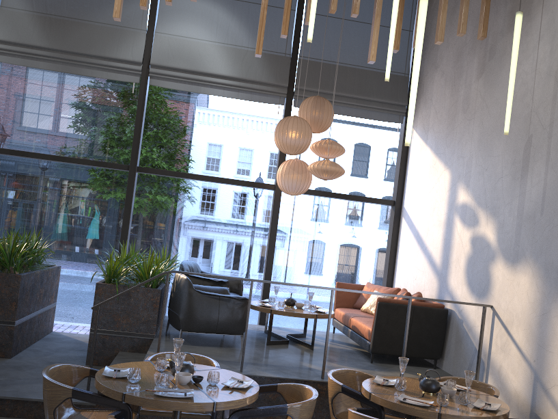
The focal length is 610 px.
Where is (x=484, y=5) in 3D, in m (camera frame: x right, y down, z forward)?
(2.15, -2.13, 6.32)

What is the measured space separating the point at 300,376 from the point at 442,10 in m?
3.95

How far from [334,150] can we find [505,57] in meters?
2.38

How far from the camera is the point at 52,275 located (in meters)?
7.97

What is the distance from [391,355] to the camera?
7.34m

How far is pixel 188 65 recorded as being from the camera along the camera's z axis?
8646mm

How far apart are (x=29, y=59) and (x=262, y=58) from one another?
3210mm

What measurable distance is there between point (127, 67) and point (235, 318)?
4083 millimetres

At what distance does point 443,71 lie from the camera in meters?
8.00

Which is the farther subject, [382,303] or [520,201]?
[382,303]

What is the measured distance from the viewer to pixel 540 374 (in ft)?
16.0

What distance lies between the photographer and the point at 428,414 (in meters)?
4.01

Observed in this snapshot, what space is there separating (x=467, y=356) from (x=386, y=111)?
13.5 feet

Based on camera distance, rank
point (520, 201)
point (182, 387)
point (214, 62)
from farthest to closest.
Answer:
point (214, 62) → point (520, 201) → point (182, 387)

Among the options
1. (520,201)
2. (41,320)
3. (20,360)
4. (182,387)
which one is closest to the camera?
(182,387)

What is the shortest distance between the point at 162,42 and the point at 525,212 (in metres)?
5.58

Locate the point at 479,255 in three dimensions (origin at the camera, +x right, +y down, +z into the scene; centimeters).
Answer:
(209, 48, 626)

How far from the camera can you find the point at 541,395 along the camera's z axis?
4.81 meters

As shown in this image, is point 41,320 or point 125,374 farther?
point 41,320

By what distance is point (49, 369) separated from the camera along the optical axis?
13.1 ft

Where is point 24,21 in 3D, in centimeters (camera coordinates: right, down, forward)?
(-346, -256, 845)

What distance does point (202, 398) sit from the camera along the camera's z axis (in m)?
3.70

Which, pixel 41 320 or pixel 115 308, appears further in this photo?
pixel 41 320
